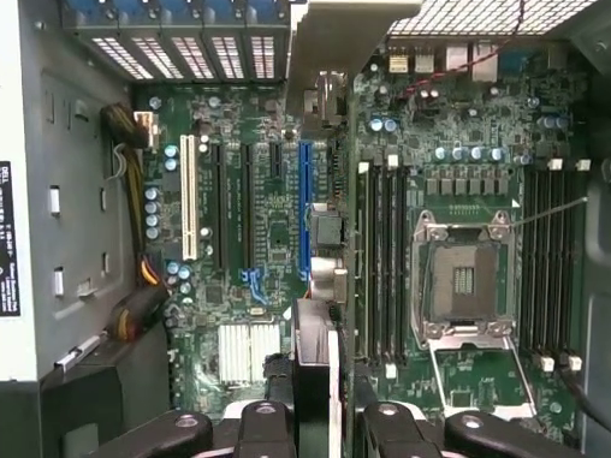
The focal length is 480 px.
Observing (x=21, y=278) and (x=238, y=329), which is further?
(x=238, y=329)

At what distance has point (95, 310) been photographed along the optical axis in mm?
261

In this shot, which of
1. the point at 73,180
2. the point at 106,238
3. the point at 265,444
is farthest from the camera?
the point at 106,238

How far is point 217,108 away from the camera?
33.3cm

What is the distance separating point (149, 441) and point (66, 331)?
0.156 meters

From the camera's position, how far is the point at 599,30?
0.892 ft

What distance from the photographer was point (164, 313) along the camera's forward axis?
1.069 feet

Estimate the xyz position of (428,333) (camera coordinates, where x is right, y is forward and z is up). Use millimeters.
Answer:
(90, 346, -76)

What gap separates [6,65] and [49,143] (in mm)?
37

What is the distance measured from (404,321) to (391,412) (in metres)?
0.242

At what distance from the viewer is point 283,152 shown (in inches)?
13.29

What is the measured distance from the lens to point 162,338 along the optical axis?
31.1cm

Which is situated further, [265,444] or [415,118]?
[415,118]

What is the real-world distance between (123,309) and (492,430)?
0.731 feet

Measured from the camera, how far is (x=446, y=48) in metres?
0.313

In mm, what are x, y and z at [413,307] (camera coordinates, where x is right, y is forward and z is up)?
(79, 349, -57)

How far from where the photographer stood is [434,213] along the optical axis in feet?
1.138

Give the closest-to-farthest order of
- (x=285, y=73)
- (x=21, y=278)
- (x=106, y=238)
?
(x=21, y=278)
(x=106, y=238)
(x=285, y=73)

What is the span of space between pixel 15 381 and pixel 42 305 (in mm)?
33

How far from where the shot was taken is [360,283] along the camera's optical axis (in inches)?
13.52

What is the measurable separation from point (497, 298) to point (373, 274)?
0.095m

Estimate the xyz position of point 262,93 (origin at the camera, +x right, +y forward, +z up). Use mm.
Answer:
(-30, 335, 96)
